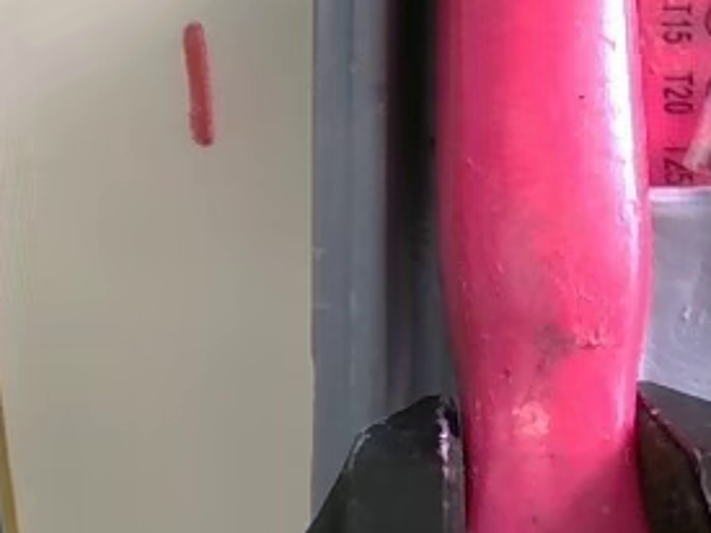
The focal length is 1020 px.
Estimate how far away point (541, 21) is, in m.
0.091
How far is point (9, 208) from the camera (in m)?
0.126
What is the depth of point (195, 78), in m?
0.129
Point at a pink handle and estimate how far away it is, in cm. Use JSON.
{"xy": [533, 112], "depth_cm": 9.0}
